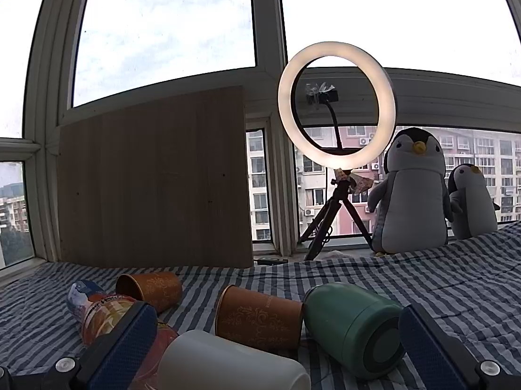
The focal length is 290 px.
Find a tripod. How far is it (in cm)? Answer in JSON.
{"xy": [323, 221], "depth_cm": 58.5}
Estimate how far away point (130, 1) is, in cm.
60.9
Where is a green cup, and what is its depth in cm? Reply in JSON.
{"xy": [354, 323], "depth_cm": 22.4}
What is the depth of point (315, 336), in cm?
27.0
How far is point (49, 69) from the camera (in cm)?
61.6
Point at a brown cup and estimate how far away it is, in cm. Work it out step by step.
Location: (252, 319)
Edges: (216, 310), (301, 330)
Size in pixels = sqrt((301 - 216)^2 + (330 - 310)^2) = 87 px
Actual size ≈ 8.9 cm
Distance = focal length * actual size / size in pixels = 290 * 8.9 / 87 = 29.7 cm
